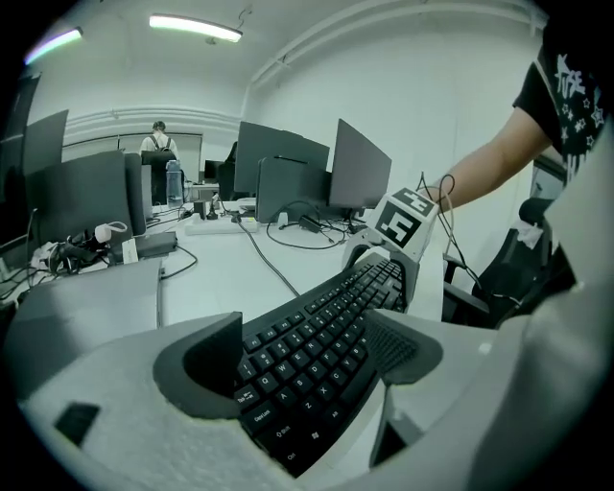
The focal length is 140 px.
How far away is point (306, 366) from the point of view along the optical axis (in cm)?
11.6

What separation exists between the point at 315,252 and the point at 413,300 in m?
0.274

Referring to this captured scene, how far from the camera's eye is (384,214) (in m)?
0.188

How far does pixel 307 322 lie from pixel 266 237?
342 mm

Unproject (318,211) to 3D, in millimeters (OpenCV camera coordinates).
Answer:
(51, -154, 681)

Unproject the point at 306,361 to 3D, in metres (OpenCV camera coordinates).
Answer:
(-0.001, 0.117, 0.120)

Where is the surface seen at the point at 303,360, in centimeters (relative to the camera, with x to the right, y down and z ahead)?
(-0.4, 11.6, 12.1)

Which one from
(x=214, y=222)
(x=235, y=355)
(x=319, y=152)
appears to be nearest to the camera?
(x=235, y=355)

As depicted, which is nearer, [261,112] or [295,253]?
[295,253]

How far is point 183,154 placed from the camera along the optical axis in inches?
80.28

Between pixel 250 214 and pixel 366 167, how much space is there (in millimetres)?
614

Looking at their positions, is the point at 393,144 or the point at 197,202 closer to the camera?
the point at 197,202

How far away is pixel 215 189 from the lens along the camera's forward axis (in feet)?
7.698

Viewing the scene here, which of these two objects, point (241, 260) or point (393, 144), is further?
point (393, 144)

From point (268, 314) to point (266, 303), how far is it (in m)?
0.046

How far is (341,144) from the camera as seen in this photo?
498 millimetres

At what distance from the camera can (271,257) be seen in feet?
1.135

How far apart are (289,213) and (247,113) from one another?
3.080 metres

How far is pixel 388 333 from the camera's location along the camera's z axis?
0.201 feet

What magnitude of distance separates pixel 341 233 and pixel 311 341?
514 millimetres

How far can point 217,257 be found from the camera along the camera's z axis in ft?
0.993

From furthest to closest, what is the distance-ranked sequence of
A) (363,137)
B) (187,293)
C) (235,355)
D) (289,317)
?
(363,137), (187,293), (289,317), (235,355)

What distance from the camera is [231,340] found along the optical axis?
0.211 feet
